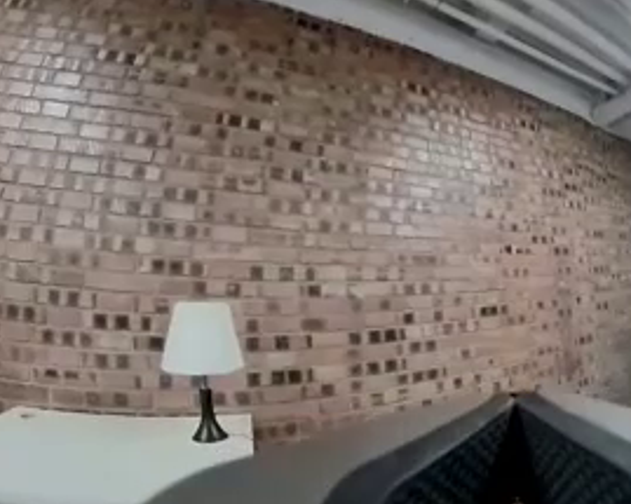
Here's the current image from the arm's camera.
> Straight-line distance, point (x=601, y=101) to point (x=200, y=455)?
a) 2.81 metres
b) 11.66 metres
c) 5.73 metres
a
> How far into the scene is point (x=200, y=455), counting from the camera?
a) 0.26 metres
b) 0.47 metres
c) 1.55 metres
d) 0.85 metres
d
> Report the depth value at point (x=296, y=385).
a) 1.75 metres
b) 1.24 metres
b
